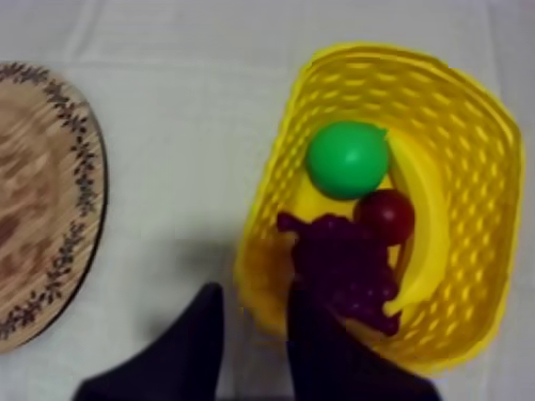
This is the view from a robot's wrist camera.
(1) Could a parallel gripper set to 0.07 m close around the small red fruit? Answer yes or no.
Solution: Yes.
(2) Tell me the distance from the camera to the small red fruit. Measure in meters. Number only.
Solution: 0.301
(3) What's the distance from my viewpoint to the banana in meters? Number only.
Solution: 0.314
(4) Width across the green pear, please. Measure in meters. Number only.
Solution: 0.065
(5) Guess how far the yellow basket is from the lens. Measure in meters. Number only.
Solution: 0.305
